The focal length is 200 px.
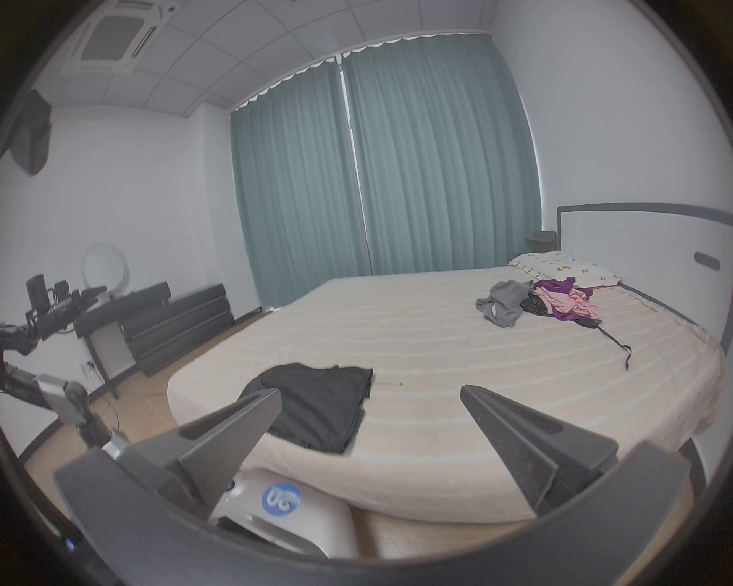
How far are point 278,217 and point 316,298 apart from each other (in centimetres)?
137.5

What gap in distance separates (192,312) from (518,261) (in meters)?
2.995

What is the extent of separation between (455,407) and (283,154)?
8.373 ft

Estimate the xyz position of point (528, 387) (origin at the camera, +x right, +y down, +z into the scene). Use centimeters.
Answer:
(35.5, 20.4, 33.0)

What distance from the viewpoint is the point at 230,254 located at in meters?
2.096

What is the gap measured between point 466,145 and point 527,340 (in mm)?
1741

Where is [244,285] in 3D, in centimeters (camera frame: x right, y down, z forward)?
(-155.1, -10.4, 229.7)

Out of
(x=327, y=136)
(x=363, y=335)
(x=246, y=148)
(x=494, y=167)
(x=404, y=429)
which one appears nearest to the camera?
(x=404, y=429)

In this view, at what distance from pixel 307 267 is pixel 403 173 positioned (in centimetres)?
139.1

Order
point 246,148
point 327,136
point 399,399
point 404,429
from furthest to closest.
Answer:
point 246,148, point 327,136, point 399,399, point 404,429

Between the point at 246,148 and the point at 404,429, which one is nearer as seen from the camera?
the point at 404,429

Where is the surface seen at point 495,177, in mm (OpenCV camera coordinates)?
(1147, -1021, 1399)

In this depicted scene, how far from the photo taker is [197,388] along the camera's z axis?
1.500 feet

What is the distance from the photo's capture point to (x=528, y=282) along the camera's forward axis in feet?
2.185

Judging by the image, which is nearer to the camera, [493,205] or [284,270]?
[493,205]

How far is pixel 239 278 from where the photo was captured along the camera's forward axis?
2.230m

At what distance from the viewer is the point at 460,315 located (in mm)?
723

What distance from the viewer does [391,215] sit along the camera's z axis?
1.760 m

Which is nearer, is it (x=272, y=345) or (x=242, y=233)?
(x=272, y=345)

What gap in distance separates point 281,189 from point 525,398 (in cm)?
250.2

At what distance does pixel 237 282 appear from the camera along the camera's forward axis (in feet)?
7.176

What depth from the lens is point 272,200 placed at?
2026 mm

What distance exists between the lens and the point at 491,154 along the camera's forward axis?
1337 mm
